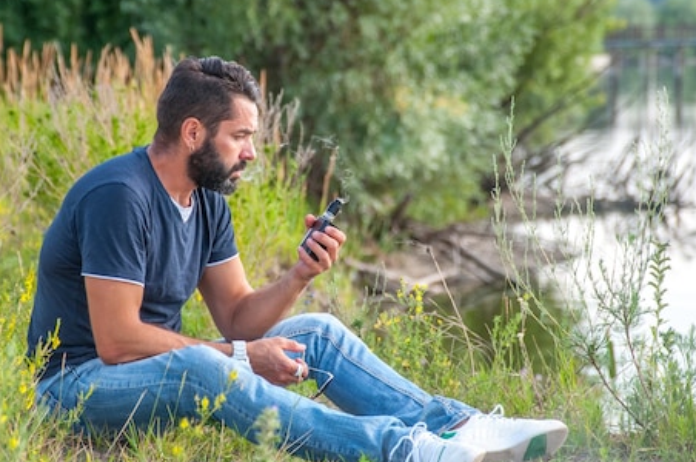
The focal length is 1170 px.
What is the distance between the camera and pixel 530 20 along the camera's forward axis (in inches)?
573

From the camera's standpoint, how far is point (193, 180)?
3581mm

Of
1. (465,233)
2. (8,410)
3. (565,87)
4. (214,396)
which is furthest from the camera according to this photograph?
(565,87)

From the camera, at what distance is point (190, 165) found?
11.6ft

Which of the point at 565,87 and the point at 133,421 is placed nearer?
the point at 133,421

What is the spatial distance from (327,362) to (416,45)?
905 centimetres

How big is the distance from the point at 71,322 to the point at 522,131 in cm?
1269

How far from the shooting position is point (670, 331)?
374cm

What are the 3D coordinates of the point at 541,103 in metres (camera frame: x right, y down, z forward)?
(2.91, -1.91, 17.66)

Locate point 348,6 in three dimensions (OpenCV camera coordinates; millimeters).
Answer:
(9, -2389, 12407)

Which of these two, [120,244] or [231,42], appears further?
[231,42]

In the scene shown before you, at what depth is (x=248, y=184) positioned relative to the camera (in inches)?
247

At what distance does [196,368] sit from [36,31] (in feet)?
36.0

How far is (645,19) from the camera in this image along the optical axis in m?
59.0

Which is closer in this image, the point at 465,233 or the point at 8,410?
the point at 8,410

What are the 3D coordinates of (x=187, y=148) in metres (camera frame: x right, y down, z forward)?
(-0.49, -0.25, 3.55)

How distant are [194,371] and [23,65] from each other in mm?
4051

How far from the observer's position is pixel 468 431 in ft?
11.6

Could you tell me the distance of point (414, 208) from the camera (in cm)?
1340

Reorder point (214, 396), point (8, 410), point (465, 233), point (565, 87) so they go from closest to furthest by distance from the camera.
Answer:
point (8, 410) → point (214, 396) → point (465, 233) → point (565, 87)

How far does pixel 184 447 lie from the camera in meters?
3.54

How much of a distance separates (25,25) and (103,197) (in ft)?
35.9

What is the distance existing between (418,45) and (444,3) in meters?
0.53
